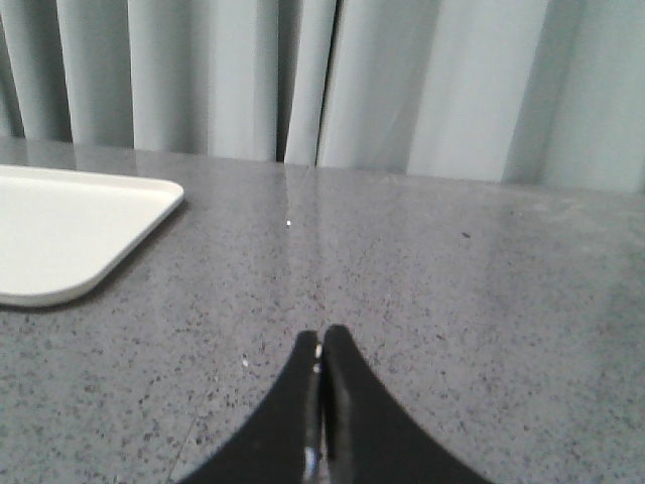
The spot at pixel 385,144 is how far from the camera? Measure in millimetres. 629 millimetres.
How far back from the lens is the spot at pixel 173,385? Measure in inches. 9.5 inches.
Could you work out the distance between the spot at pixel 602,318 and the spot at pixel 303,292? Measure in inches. 7.7 inches.
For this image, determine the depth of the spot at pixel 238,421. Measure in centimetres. 22.3 centimetres.
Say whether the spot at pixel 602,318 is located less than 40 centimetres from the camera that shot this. Yes.
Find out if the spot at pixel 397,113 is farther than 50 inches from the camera No.
